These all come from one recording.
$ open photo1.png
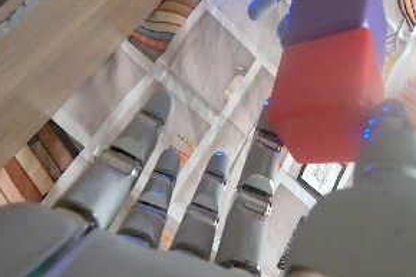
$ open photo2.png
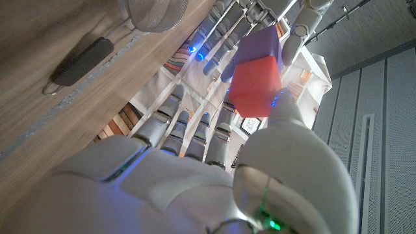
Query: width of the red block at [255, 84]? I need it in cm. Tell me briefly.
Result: 4.5 cm
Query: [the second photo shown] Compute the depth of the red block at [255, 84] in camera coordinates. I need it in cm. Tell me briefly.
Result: Roughly 12.6 cm.
